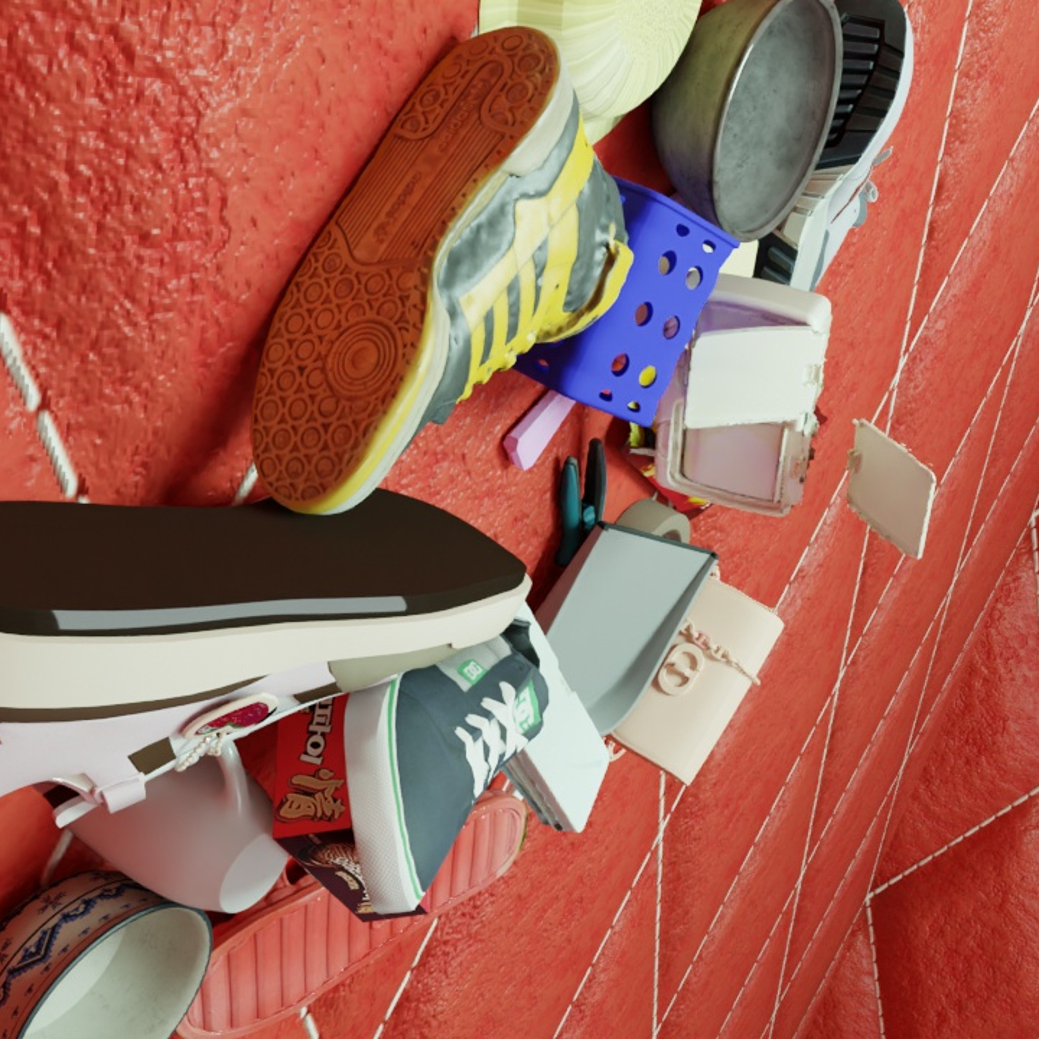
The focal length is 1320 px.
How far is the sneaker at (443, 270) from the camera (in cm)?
61.7
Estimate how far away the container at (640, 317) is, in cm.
72.7
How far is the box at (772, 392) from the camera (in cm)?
77.9
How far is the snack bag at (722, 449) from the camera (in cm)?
97.9
